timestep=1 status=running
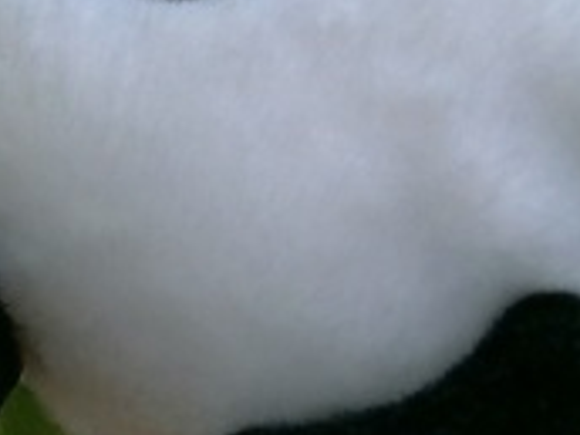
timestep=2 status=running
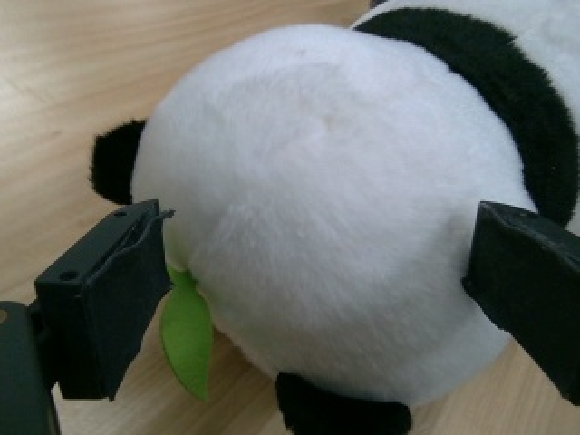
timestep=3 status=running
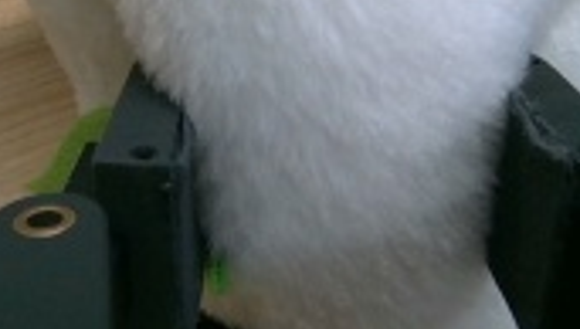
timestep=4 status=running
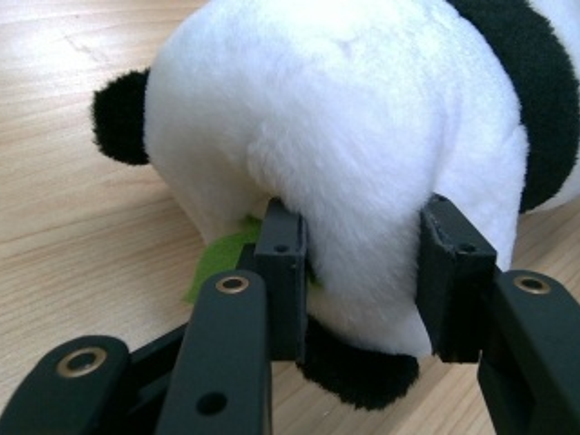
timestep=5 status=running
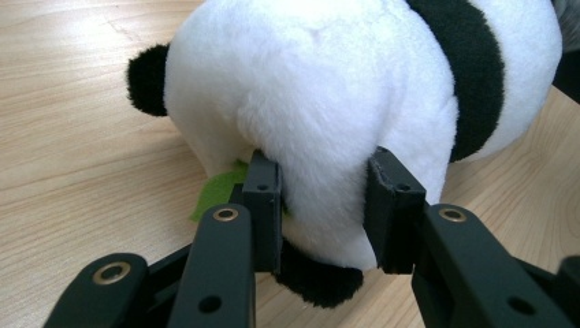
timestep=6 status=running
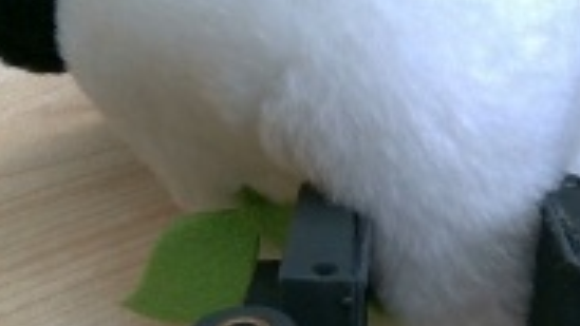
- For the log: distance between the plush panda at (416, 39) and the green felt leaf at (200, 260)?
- The segment joining the plush panda at (416, 39) and the green felt leaf at (200, 260) has a length of 5.1 centimetres.
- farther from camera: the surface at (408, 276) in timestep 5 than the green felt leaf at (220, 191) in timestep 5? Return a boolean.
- True
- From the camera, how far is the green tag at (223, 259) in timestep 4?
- The green tag at (223, 259) in timestep 4 is at a depth of 11.5 centimetres.
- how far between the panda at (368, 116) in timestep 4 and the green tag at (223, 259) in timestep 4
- Measured in 3D, the distance from the panda at (368, 116) in timestep 4 to the green tag at (223, 259) in timestep 4 is 5.7 centimetres.
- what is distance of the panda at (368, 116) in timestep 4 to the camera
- The distance between the lens and the panda at (368, 116) in timestep 4 is 9.4 centimetres.
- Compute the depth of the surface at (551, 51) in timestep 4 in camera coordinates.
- The z-distance from the camera to the surface at (551, 51) in timestep 4 is 11.4 centimetres.
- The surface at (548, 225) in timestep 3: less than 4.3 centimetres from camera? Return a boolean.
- False
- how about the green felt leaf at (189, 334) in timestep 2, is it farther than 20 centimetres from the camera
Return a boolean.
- False
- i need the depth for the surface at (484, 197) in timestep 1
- The surface at (484, 197) in timestep 1 is at a depth of 7.7 centimetres.
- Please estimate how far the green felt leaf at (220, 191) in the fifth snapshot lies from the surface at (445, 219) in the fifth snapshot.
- As the crow flies, the green felt leaf at (220, 191) in the fifth snapshot to the surface at (445, 219) in the fifth snapshot is 7.8 centimetres.
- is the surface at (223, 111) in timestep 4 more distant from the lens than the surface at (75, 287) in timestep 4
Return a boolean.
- False
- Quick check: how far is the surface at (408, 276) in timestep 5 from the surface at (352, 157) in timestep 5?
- A string stretched from the surface at (408, 276) in timestep 5 to the surface at (352, 157) in timestep 5 would measure 11.1 centimetres.
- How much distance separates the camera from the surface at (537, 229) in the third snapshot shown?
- The surface at (537, 229) in the third snapshot shown is at a depth of 7.7 centimetres.
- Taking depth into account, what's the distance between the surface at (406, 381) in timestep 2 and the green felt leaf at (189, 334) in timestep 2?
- As the crow flies, the surface at (406, 381) in timestep 2 to the green felt leaf at (189, 334) in timestep 2 is 6.2 centimetres.
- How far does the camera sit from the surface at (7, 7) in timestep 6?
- The distance from the camera to the surface at (7, 7) in timestep 6 is 13.2 centimetres.
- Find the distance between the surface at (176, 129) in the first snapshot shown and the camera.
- The range from the camera to the surface at (176, 129) in the first snapshot shown is 8.1 centimetres.
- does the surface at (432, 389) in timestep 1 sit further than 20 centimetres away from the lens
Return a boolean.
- False
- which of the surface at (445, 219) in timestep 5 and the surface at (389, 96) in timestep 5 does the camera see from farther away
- Of the surface at (445, 219) in timestep 5 and the surface at (389, 96) in timestep 5, the camera is farther from the surface at (389, 96) in timestep 5.
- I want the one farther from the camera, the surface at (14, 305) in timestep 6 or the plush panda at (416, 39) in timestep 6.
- Of the surface at (14, 305) in timestep 6 and the plush panda at (416, 39) in timestep 6, the one with the larger depth is the surface at (14, 305) in timestep 6.
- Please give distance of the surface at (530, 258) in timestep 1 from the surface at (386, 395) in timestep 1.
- The estimated distance from the surface at (386, 395) in timestep 1 to the surface at (530, 258) in timestep 1 is 2.2 centimetres.
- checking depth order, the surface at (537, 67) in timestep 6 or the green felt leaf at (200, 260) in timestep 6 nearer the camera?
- Comparing the surface at (537, 67) in timestep 6 and the green felt leaf at (200, 260) in timestep 6, the smaller distance from the camera belongs to the surface at (537, 67) in timestep 6.
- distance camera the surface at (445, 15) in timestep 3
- The range from the camera to the surface at (445, 15) in timestep 3 is 9.0 centimetres.
